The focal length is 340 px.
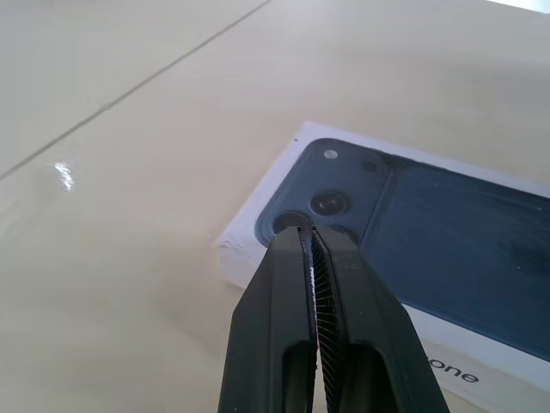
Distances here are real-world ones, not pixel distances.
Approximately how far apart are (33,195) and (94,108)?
0.09m

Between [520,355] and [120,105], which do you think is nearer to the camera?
[520,355]

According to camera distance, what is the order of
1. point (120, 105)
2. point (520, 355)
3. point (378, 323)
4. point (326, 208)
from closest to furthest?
point (378, 323), point (520, 355), point (326, 208), point (120, 105)

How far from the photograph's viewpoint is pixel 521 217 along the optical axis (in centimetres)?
14.6

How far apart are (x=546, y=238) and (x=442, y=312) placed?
0.232 feet

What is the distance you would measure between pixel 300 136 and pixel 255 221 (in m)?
0.06

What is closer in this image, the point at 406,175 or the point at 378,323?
the point at 378,323

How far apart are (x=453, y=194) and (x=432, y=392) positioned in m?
0.11

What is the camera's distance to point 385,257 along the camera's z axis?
4.98 inches

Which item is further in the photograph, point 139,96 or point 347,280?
point 139,96

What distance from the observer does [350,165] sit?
16.4 centimetres

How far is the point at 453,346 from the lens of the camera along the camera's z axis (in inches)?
4.03

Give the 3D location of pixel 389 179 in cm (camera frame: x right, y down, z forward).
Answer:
(5.3, -1.3, 15.6)

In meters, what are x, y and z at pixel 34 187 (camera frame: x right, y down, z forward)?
(-0.137, -0.012, 0.191)

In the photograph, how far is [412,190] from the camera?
15.0 cm

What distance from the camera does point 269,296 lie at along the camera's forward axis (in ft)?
0.22

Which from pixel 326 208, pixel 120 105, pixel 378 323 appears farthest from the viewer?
pixel 120 105

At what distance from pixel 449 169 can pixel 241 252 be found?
0.11 m

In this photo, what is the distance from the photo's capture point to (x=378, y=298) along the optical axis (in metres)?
0.07

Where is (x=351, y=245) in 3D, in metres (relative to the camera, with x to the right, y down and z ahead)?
(0.018, 0.009, 0.080)

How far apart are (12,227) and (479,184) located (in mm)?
232

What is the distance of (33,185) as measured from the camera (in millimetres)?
192

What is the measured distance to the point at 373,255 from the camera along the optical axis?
0.13m
